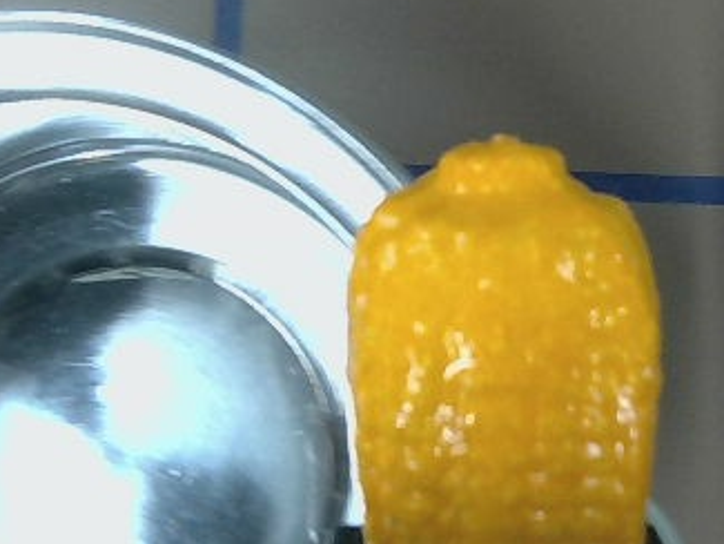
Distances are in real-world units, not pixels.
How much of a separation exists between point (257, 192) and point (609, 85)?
0.145 metres

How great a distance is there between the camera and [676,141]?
1.167 ft

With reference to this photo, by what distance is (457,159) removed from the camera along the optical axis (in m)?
0.150

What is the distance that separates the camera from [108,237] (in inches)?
11.90

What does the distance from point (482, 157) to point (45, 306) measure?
0.200 metres

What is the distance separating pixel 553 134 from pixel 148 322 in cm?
15.4

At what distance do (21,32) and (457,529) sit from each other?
16.4cm

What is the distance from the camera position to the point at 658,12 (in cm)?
35.7

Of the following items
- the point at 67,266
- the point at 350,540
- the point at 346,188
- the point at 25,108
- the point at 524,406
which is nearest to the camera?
the point at 524,406

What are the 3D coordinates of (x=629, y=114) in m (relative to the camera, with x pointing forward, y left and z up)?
(0.357, -0.095, 0.056)

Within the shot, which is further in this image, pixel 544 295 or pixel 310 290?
pixel 310 290

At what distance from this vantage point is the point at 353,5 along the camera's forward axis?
0.368m

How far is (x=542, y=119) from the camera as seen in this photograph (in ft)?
1.183

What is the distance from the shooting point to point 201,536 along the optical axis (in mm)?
309

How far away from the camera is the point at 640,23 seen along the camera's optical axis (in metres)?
0.357

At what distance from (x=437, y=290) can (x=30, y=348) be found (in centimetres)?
20.9

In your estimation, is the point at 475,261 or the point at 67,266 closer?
the point at 475,261

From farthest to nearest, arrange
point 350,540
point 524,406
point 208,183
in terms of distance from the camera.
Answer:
point 208,183
point 350,540
point 524,406

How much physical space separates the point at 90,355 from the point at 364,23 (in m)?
0.150

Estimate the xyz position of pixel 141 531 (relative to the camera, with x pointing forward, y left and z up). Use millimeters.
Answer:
(312, 64, -76)

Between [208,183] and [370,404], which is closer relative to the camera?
[370,404]

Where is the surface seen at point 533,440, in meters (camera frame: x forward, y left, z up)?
(0.133, -0.022, -0.022)

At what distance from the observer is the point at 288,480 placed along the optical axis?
30.5 centimetres
